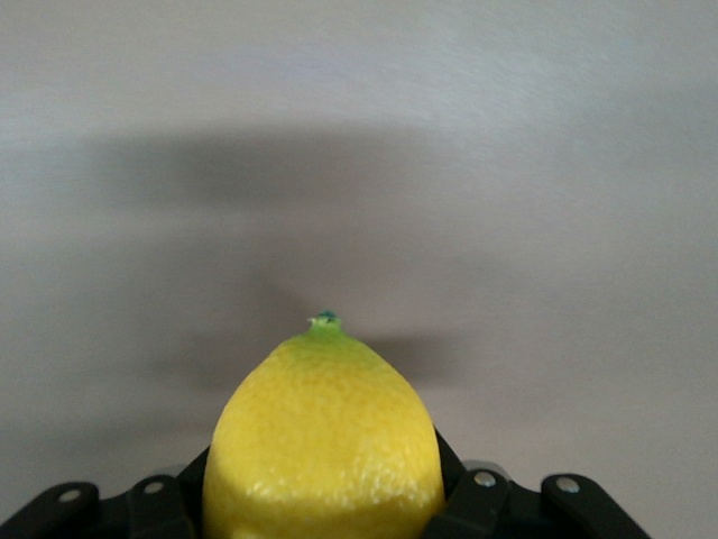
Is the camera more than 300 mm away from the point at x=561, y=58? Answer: No
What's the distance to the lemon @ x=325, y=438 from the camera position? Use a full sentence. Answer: The depth of the lemon @ x=325, y=438 is 95 mm.
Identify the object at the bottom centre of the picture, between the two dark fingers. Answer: It is a lemon.
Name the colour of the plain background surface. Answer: Grey
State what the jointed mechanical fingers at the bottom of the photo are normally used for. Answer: Gripping and holding objects
